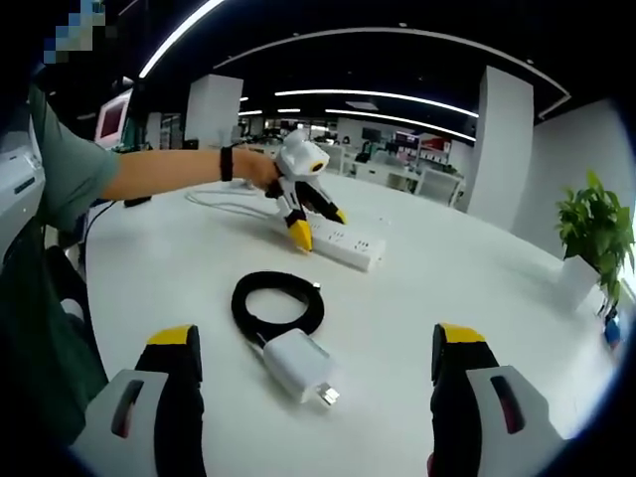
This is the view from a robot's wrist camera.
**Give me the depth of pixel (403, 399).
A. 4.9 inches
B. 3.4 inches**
A

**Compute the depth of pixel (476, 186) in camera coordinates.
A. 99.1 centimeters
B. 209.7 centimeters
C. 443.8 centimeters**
B

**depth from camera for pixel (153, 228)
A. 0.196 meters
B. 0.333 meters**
B

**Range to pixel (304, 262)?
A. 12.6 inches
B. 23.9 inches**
A

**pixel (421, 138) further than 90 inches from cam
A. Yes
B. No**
A

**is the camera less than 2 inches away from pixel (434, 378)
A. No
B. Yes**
A

